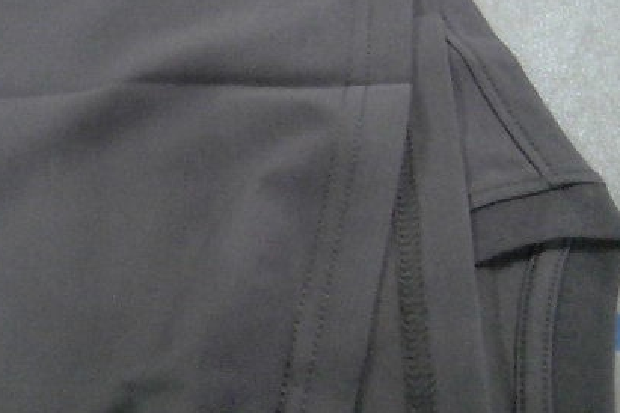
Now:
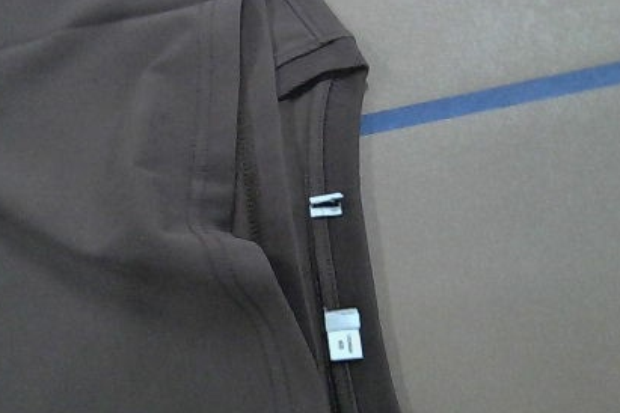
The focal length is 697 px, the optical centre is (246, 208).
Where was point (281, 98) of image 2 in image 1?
[479, 265]
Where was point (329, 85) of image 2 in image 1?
[563, 259]
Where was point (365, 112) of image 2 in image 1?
out of view
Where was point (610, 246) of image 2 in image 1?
out of view
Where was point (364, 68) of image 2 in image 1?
out of view
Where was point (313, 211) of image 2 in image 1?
out of view
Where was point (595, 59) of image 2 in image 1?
out of view
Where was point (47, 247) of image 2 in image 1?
out of view
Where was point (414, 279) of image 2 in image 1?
out of view
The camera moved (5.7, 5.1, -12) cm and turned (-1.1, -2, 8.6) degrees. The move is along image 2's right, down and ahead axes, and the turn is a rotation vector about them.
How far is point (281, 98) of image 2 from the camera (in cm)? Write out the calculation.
Same point in image 1: (479, 265)
Lens distortion: small
Corrected for the turn = (479, 265) rotated by (1.1, 2, -8.6) degrees = (511, 215)
Shift in x = 511 - 281 = 230 px
Pixels from centre = 511 - 246 = 265 px
Depth = (focal length · move right - pixels from centre · move ahead) / shift = (697 · 5.7 - 265 · (-12)) / 230 = (3972.9 - (-3180)) / 230 = 7152.9 / 230 = 31.1 cm
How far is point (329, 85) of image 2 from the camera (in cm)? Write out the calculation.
Same point in image 1: (563, 259)
Lens distortion: small
Corrected for the turn = (563, 259) rotated by (1.1, 2, -8.6) degrees = (596, 196)
Shift in x = 596 - 329 = 267 px
Pixels from centre = 596 - 246 = 350 px
Depth = (focal length · move right - pixels from centre · move ahead) / shift = (697 · 5.7 - 350 · (-12)) / 267 = (3972.9 - (-4200)) / 267 = 8172.9 / 267 = 30.6 cm
